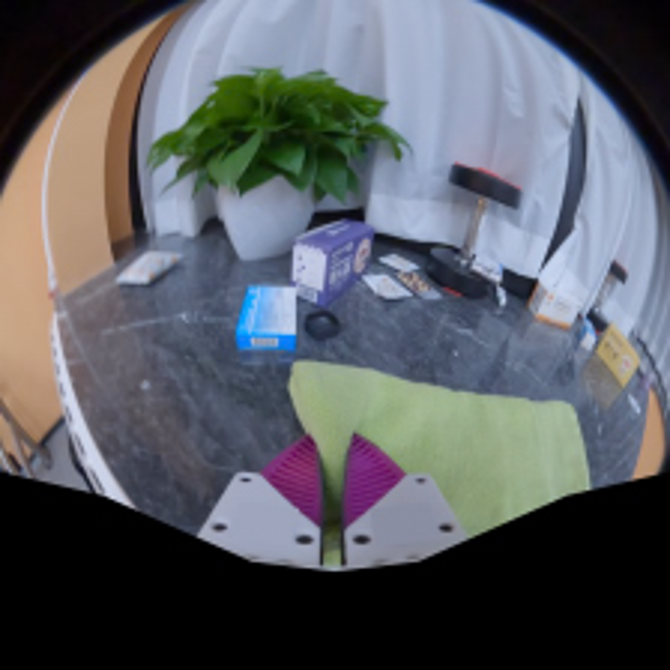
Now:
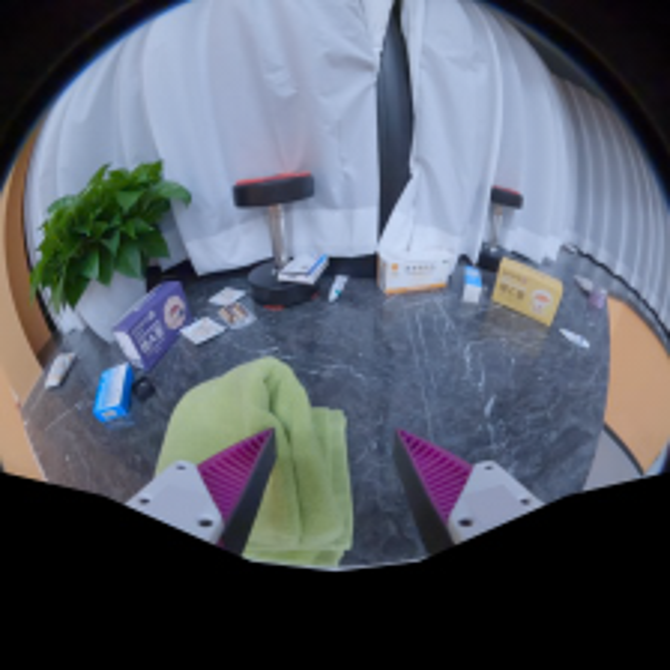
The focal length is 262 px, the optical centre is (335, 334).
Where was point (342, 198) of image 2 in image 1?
[527, 221]
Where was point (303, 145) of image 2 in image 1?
[515, 162]
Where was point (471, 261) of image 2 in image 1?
[582, 313]
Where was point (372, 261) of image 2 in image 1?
[530, 284]
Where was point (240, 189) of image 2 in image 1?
[464, 170]
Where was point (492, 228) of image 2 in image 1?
[600, 292]
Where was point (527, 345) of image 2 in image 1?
[614, 396]
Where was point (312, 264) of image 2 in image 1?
[498, 267]
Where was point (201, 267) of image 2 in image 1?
[376, 224]
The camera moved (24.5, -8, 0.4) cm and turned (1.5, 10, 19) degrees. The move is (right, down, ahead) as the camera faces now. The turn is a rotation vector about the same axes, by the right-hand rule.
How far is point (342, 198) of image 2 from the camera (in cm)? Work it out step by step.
In image 1: (527, 221)
Lens distortion: too large to triangulate
Depth ≈ 50.8 cm
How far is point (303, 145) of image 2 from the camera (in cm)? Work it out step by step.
In image 1: (515, 162)
Lens distortion: too large to triangulate
Depth ≈ 41.7 cm
